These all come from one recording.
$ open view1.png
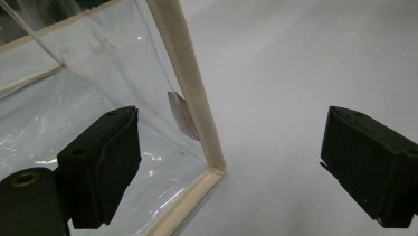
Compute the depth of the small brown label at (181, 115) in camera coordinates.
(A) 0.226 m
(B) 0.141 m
(B) 0.141 m
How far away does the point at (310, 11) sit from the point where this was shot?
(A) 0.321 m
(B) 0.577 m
(A) 0.321 m
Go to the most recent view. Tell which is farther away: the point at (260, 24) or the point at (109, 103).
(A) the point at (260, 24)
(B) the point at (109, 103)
(A) the point at (260, 24)
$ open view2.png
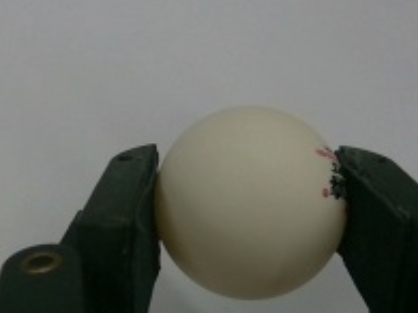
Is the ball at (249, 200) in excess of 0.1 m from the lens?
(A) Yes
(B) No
(B) No
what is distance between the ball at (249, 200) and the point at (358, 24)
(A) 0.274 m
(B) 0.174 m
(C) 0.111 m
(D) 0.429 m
(B) 0.174 m
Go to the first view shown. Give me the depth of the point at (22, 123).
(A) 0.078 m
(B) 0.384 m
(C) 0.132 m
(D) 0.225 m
(D) 0.225 m
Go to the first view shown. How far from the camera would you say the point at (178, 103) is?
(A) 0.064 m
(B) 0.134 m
(B) 0.134 m
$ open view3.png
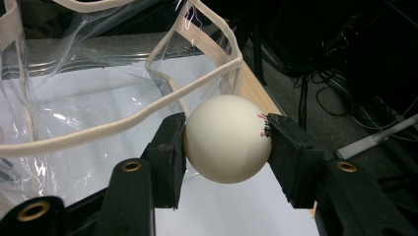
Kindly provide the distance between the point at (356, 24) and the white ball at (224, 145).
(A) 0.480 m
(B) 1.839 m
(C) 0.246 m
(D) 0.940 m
(B) 1.839 m
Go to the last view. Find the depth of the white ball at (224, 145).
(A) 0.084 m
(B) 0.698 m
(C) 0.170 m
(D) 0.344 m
(A) 0.084 m
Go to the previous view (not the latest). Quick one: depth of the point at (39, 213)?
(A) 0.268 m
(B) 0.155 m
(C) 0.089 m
(B) 0.155 m
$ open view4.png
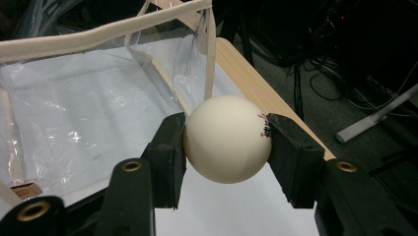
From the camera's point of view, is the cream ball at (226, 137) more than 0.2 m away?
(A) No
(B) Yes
(A) No
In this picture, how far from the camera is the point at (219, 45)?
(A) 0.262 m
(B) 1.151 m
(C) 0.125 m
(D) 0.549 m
(D) 0.549 m
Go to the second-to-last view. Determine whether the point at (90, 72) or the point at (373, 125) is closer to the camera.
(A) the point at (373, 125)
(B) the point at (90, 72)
(B) the point at (90, 72)
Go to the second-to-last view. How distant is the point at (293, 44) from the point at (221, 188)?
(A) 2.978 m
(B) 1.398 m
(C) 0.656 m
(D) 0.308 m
(B) 1.398 m
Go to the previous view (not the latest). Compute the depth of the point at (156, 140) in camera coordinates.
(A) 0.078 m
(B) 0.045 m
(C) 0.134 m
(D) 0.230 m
(A) 0.078 m
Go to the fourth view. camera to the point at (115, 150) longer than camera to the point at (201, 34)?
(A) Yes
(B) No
(A) Yes
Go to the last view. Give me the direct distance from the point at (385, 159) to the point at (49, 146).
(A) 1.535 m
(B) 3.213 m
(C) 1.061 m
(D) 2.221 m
(A) 1.535 m
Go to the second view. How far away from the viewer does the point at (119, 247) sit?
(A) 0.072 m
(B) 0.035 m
(A) 0.072 m
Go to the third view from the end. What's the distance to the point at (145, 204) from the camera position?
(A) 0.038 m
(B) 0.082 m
(B) 0.082 m
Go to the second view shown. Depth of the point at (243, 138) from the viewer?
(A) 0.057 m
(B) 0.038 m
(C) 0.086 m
(C) 0.086 m
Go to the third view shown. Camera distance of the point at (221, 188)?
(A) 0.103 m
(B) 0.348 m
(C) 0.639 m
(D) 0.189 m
(B) 0.348 m
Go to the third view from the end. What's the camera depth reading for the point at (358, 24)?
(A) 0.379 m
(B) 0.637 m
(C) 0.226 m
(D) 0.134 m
(C) 0.226 m
